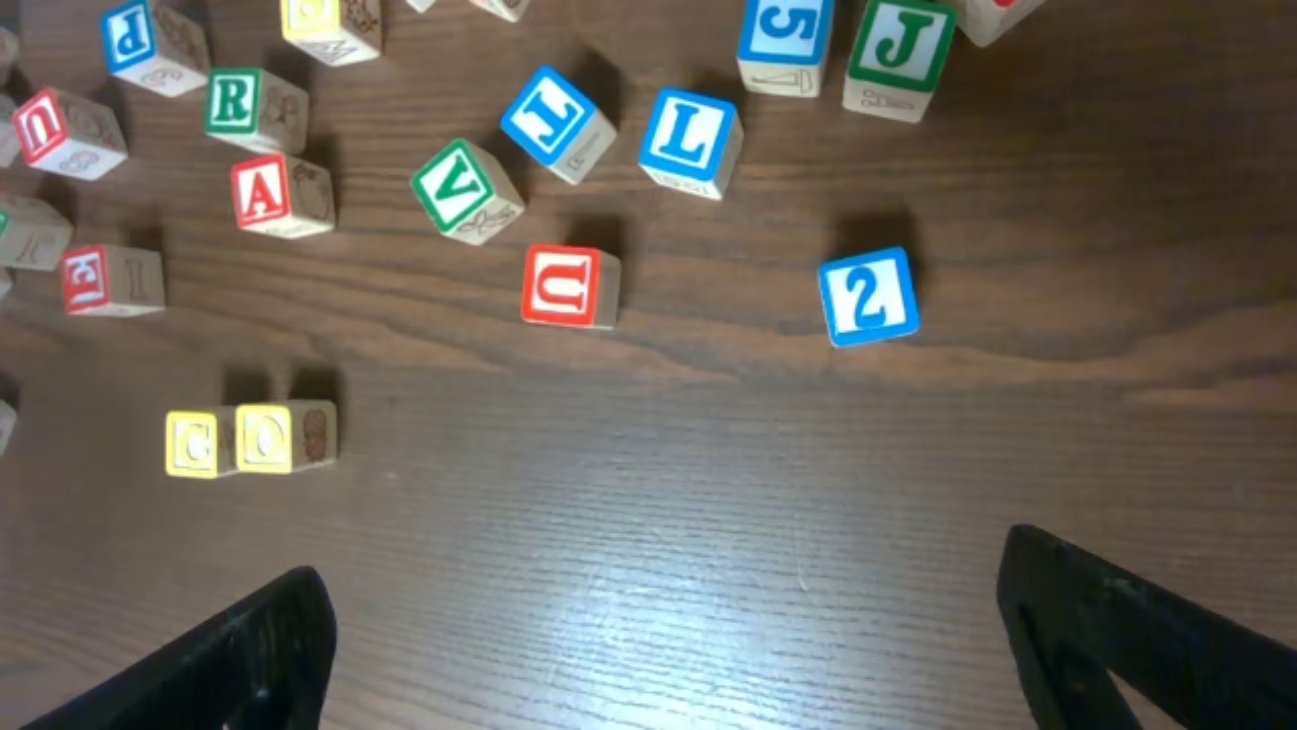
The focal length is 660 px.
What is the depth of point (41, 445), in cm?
36.7
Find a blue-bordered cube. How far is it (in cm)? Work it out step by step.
Position in the image: (866, 282)
Edge pixels: (823, 307), (913, 289)
Span in pixels = √((913 - 823)² + (307 - 289)²) = 92 px
Actual span ≈ 3.0 cm
Distance from the camera = focal length × actual span / span in pixels = 660 × 3.0 / 92 = 21.5 cm
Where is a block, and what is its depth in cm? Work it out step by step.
Position in the image: (556, 124)
Edge pixels: (521, 95), (599, 160)
Span in pixels = √((599 - 521)² + (160 - 95)²) = 102 px
Actual span ≈ 3.9 cm
Distance from the camera = focal length × actual span / span in pixels = 660 × 3.9 / 102 = 25.2 cm
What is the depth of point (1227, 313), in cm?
22.5
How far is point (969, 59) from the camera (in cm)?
24.4
